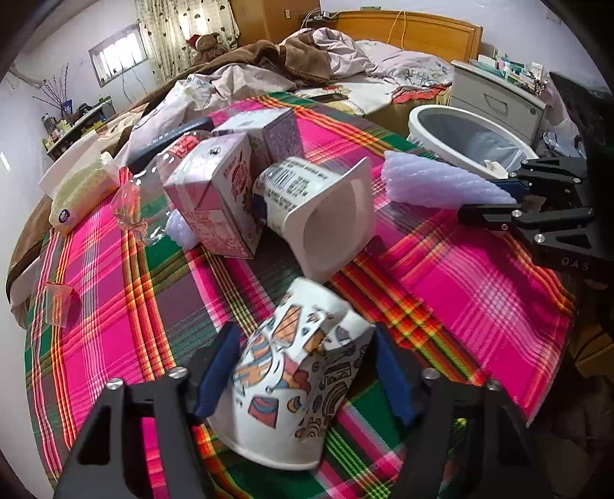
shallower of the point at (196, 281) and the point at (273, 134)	The point at (273, 134).
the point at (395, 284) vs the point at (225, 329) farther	The point at (395, 284).
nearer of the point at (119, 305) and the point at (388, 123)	The point at (119, 305).
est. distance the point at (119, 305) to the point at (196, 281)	8 centimetres.
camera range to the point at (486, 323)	11 centimetres.
